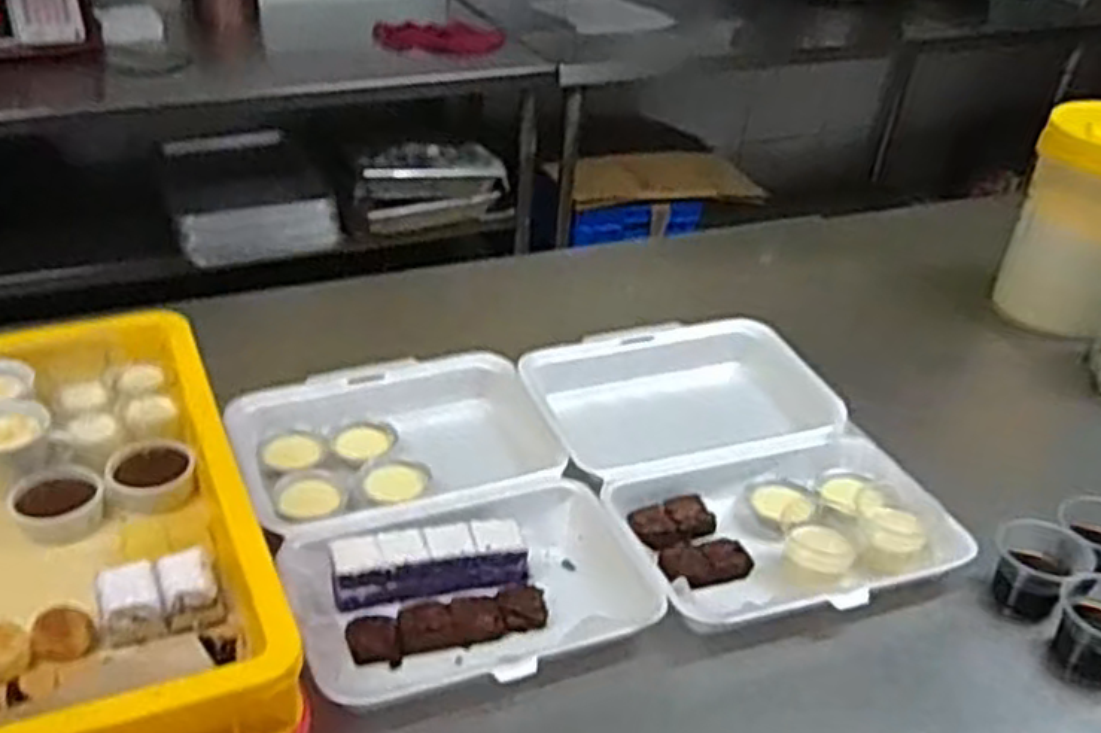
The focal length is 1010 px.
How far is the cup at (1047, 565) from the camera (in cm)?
83.0
